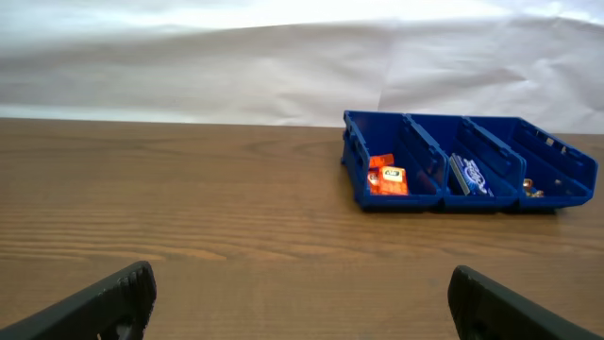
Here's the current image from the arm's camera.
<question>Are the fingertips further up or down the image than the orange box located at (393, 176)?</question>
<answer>down</answer>
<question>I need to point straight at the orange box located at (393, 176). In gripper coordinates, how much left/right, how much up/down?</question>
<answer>right by 4.4 inches, then down by 4.6 inches</answer>
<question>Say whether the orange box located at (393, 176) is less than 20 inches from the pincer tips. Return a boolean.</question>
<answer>true</answer>
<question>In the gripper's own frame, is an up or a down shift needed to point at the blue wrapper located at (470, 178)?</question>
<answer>down</answer>
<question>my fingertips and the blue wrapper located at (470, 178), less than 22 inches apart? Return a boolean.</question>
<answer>true</answer>
